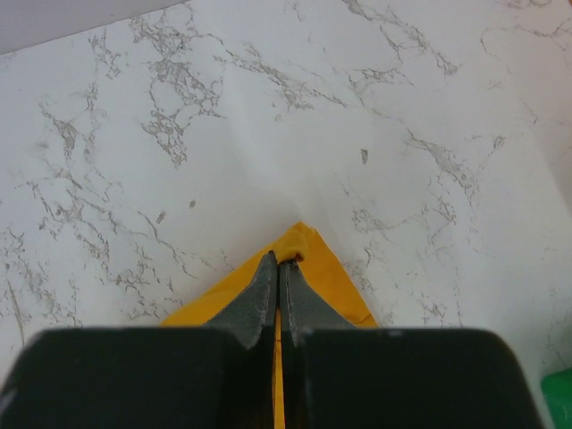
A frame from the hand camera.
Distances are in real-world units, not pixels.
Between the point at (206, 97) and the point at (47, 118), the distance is 13.1 cm.
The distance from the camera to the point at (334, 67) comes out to 29.1 cm.
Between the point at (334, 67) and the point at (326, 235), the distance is 14.1 cm.
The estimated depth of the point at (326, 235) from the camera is 27.2 cm.
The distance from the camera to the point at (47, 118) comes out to 28.2 cm.
